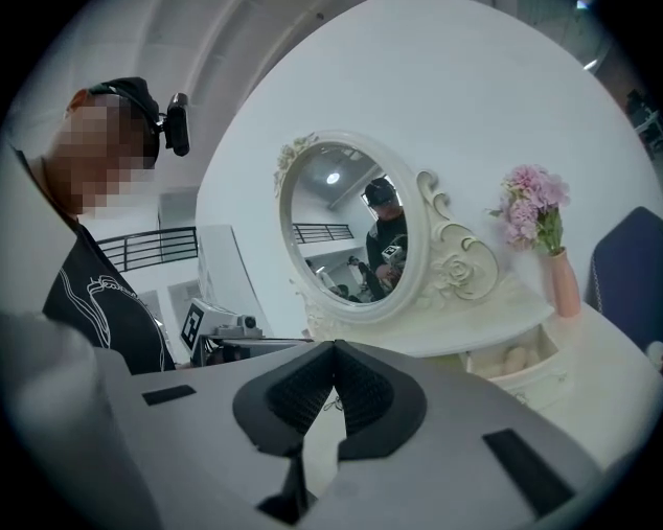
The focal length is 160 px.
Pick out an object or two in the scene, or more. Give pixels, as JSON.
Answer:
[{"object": "pink vase", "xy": [565, 284]}]

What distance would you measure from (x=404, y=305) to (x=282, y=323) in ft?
2.37

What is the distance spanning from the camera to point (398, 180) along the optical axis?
0.33 meters

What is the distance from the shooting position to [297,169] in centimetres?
56.7

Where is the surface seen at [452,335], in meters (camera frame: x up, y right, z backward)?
(-0.140, 0.240, -0.254)

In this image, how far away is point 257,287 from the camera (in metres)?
1.02

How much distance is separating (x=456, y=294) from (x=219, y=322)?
1.456 ft

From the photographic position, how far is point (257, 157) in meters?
0.76

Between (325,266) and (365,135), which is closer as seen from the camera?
(365,135)

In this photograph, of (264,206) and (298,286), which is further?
(264,206)

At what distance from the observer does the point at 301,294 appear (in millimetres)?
657

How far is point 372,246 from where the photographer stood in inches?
17.66

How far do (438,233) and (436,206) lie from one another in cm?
6.0

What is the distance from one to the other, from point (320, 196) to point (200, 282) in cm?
179.9

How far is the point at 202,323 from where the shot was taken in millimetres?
150

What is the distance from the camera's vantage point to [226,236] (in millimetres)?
1149

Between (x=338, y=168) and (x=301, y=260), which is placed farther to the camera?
(x=301, y=260)

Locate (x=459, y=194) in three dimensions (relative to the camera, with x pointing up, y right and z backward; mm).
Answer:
(157, 287, -280)
